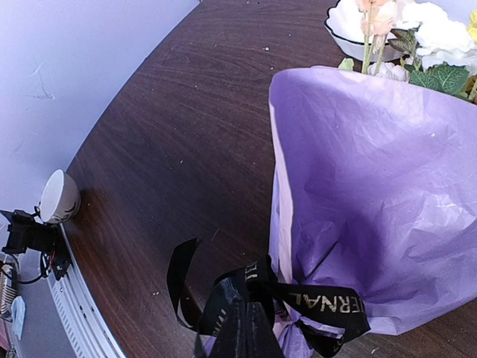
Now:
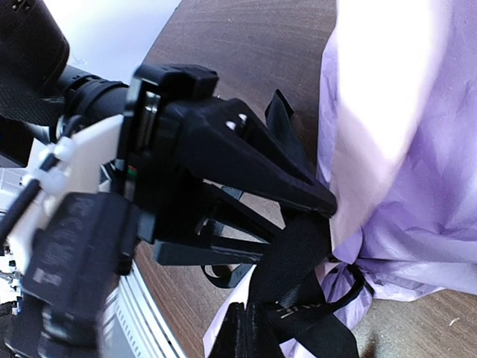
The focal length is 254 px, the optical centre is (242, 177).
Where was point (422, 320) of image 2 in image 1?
[350, 350]
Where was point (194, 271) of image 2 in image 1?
[156, 314]
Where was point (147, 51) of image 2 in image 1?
[113, 97]
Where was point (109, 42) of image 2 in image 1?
[79, 82]
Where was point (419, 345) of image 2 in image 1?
out of view
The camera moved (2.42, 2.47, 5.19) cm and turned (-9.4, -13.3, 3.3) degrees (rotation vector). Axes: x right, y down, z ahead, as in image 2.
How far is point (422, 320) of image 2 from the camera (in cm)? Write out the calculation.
In image 1: (350, 350)
Lens distortion: too large to triangulate
Depth by eye ≈ 13.0 cm
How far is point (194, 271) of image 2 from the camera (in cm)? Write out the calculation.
In image 1: (156, 314)
Lens distortion: too large to triangulate
Depth by eye ≈ 28.3 cm
